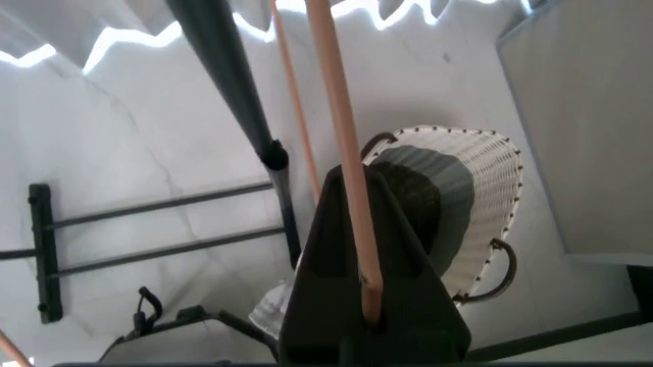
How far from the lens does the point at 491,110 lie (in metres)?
1.18

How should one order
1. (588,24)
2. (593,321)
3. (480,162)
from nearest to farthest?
(480,162), (588,24), (593,321)

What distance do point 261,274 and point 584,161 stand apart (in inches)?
41.80

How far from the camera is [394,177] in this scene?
0.97 m

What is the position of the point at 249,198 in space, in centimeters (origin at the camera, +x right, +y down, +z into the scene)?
(-23.3, 4.9, 105.8)

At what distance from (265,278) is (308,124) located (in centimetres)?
51.9

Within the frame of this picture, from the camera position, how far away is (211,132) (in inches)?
42.33

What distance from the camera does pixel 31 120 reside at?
3.366 ft

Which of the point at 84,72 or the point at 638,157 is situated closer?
the point at 638,157

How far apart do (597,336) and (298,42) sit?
4.565 feet

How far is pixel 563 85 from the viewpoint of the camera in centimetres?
101.2

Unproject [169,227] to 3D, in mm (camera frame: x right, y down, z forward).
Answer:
(-477, 141, 1026)

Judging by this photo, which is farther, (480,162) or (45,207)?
(45,207)

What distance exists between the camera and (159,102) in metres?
1.07

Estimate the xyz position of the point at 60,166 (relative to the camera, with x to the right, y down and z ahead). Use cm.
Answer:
(-82.0, -5.1, 101.8)

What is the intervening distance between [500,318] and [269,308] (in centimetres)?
87.3

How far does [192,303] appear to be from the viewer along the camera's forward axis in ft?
3.32

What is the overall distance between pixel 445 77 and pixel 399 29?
244mm

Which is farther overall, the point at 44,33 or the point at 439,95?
the point at 439,95

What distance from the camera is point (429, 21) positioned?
1.20m

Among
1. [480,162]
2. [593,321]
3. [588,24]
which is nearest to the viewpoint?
[480,162]

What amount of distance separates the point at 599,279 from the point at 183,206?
1.43m

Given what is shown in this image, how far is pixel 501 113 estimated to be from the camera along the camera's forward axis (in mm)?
1178
